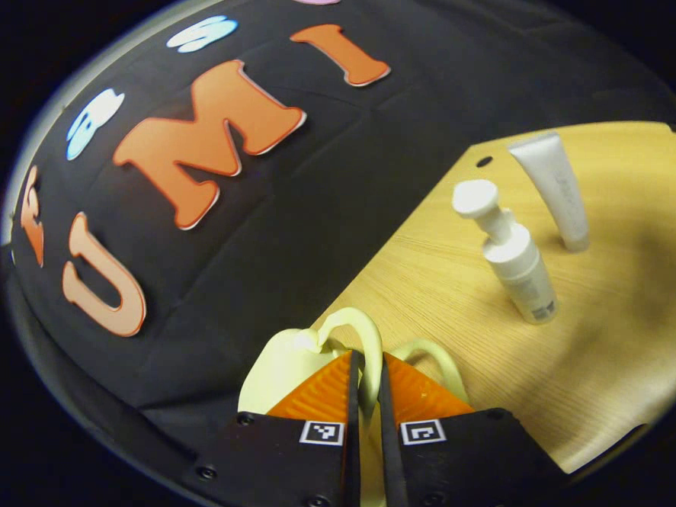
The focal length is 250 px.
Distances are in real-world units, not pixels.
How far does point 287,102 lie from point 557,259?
24.29 inches

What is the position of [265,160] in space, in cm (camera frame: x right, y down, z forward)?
(-16.6, -23.3, 49.2)

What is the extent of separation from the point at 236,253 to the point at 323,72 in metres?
0.543

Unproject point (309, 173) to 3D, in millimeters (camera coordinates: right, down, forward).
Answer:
(-68, -208, 533)

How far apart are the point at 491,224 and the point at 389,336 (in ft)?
0.969

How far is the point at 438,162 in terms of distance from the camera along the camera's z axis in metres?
0.600

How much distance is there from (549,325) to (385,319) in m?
0.285

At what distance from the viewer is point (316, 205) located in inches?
22.13

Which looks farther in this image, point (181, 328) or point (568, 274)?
point (181, 328)

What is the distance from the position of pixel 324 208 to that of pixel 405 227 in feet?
0.711

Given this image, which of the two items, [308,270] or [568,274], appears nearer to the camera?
[568,274]

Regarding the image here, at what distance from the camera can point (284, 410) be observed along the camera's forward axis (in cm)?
7.8

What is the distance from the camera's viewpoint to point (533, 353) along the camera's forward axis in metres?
0.169

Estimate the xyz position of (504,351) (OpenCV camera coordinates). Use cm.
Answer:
(17.9, 12.3, 20.1)

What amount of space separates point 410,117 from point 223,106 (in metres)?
0.472

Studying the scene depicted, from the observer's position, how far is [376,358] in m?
0.115

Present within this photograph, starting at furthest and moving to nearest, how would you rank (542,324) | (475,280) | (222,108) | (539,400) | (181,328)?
(181,328), (222,108), (475,280), (542,324), (539,400)

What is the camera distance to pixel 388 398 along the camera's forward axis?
0.278 ft

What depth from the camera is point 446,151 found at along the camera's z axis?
59.4cm

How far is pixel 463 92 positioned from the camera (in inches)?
19.60

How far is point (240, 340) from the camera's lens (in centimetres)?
60.1

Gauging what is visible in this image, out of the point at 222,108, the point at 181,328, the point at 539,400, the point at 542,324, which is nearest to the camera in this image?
the point at 539,400

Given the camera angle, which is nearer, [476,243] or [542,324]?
[542,324]
